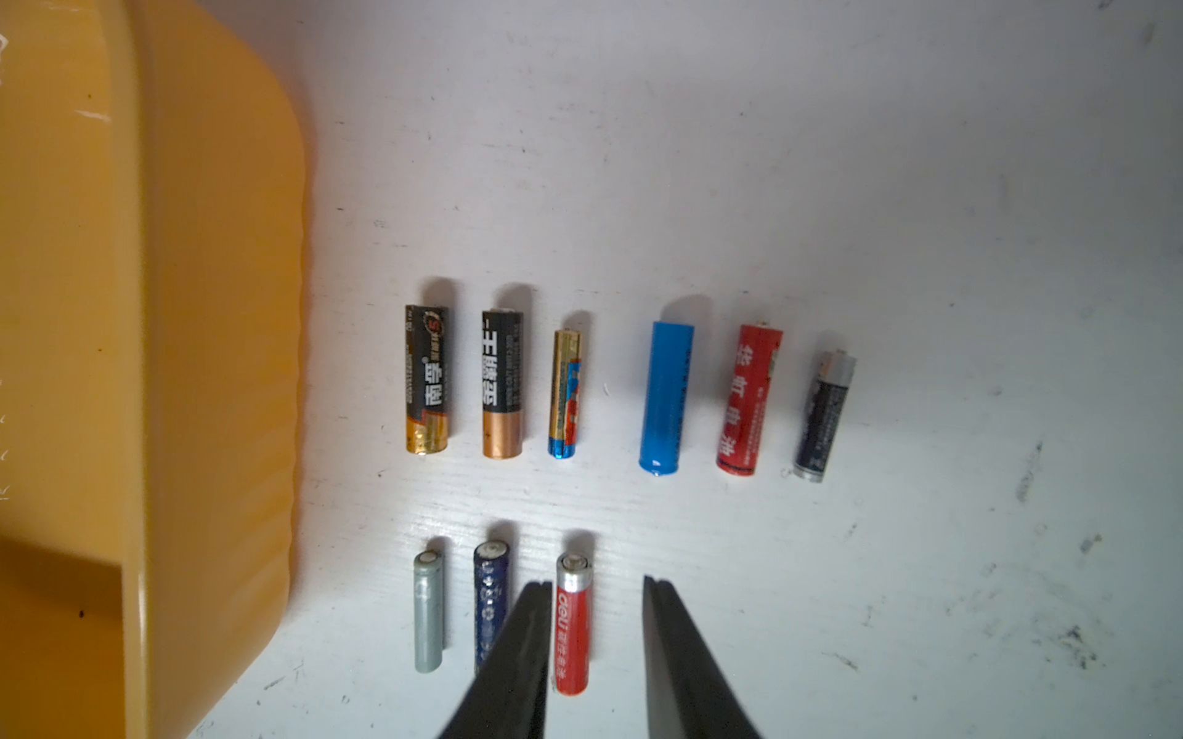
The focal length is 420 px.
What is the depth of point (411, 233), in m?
0.146
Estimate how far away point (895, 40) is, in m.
0.130
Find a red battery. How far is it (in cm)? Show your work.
Location: (758, 350)
Edges: (732, 473), (763, 325)
Size in the image = sqrt((763 - 732)**2 + (473 - 325)**2) = 151 px
Actual size ~ 4.7 cm
Distance = focal length * actual size / size in the image = 420 * 4.7 / 151 = 13.1 cm
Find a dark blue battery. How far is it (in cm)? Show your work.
Location: (671, 347)
Edges: (657, 475), (674, 324)
Size in the image = sqrt((674 - 657)**2 + (475 - 324)**2) = 152 px
Actual size ~ 4.8 cm
Distance = focal length * actual size / size in the image = 420 * 4.8 / 152 = 13.3 cm
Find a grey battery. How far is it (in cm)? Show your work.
Location: (827, 396)
Edges: (804, 478), (841, 351)
Size in the image = sqrt((841 - 804)**2 + (478 - 351)**2) = 132 px
Actual size ~ 4.2 cm
Distance = focal length * actual size / size in the image = 420 * 4.2 / 132 = 13.4 cm
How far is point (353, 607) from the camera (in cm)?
16.8
